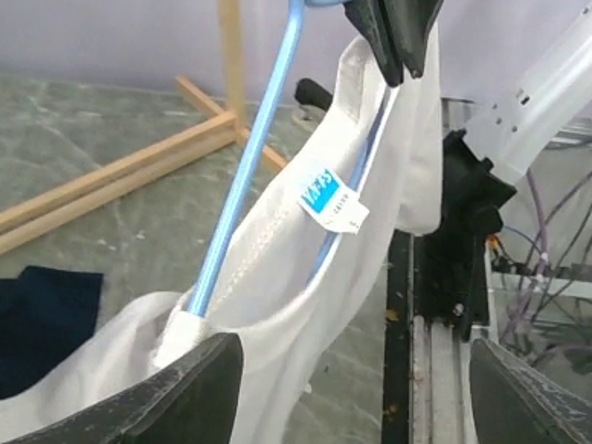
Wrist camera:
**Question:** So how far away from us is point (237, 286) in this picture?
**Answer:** 20.8cm

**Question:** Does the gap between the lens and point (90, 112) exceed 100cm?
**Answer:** No

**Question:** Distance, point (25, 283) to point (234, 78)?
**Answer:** 32.4cm

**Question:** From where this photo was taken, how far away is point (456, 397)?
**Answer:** 55.4cm

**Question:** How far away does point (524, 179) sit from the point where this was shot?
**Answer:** 91.0cm

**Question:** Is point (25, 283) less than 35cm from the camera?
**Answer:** No

